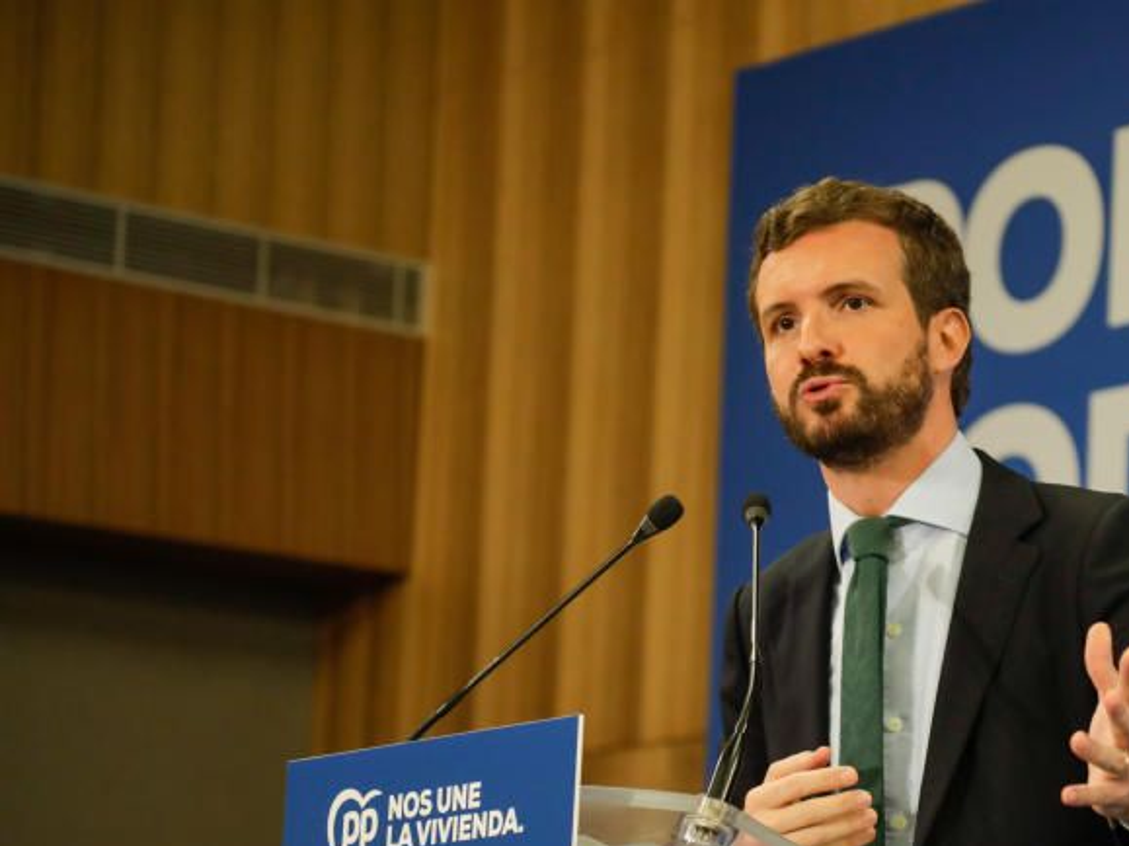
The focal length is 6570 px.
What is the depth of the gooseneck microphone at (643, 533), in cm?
661.0
